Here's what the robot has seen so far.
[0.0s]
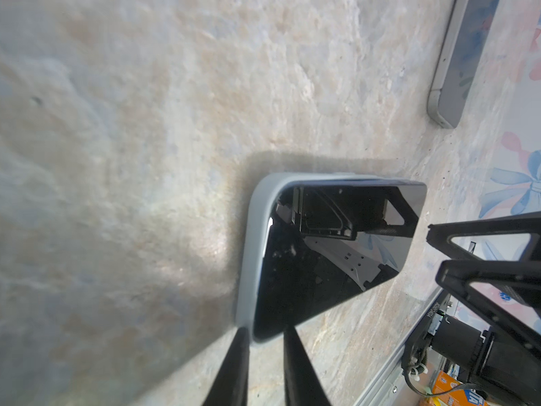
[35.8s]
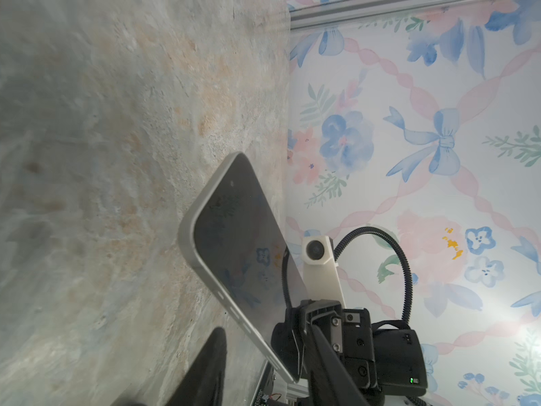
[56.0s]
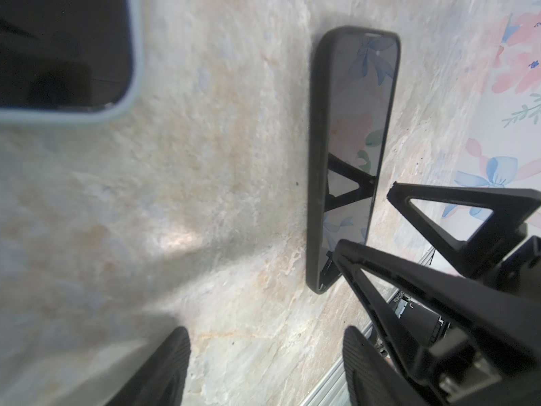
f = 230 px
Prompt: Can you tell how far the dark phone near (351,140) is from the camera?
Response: roughly 13.5 centimetres

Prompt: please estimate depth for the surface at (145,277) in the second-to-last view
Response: roughly 15.5 centimetres

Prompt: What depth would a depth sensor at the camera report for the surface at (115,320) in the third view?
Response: roughly 7.5 centimetres

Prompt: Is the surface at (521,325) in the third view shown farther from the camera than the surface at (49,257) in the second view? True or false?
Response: false

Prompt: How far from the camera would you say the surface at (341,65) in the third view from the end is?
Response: roughly 10.9 centimetres

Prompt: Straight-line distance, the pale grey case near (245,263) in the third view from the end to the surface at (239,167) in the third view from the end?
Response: roughly 3.6 centimetres

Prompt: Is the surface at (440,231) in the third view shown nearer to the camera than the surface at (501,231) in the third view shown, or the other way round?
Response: the surface at (501,231) in the third view shown

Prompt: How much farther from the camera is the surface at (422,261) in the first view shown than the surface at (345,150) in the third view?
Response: 15.8 centimetres

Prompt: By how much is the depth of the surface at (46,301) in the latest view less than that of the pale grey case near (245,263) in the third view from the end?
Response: 3.1 centimetres

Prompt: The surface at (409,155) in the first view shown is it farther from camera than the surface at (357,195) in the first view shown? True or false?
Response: true

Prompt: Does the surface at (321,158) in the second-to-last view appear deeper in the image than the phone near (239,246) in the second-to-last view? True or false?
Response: true

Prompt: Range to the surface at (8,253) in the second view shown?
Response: roughly 8.8 centimetres

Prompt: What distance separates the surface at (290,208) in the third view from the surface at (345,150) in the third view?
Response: roughly 4.5 centimetres

